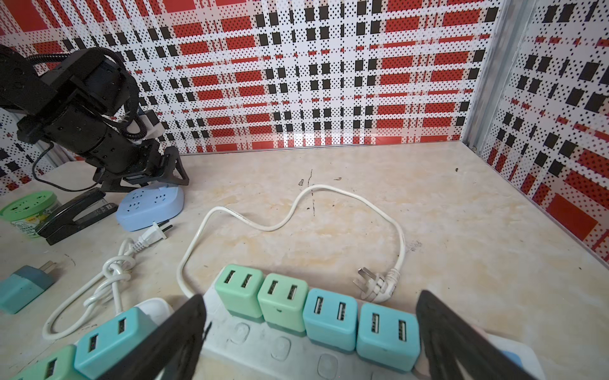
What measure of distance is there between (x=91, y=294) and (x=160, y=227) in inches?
4.50

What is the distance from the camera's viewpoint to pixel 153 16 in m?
0.48

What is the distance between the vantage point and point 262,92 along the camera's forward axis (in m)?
0.56

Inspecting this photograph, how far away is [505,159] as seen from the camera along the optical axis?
46.7 centimetres

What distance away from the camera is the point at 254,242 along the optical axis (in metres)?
0.33

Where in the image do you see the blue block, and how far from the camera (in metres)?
(151, 205), 0.374 metres

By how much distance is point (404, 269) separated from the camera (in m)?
0.27

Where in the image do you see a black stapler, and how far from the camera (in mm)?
[75,214], 376 mm

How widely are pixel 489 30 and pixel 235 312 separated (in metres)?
0.65

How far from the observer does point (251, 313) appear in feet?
0.64

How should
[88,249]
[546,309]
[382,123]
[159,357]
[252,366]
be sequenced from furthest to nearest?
1. [382,123]
2. [88,249]
3. [546,309]
4. [252,366]
5. [159,357]

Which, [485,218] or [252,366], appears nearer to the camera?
[252,366]

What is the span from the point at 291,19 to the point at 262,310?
20.69 inches

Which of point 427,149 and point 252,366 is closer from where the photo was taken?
point 252,366

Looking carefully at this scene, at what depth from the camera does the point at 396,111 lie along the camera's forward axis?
0.55 meters

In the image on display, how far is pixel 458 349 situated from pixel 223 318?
20.7 cm

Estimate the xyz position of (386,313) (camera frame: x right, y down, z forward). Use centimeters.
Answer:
(5.7, 8.9, 15.6)

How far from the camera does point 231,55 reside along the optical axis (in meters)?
0.52

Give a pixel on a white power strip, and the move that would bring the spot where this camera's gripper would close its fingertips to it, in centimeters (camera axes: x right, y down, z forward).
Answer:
(251,342), offset (-5.1, 8.2, 9.7)

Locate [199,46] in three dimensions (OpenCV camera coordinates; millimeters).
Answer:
(-259, -310, 507)
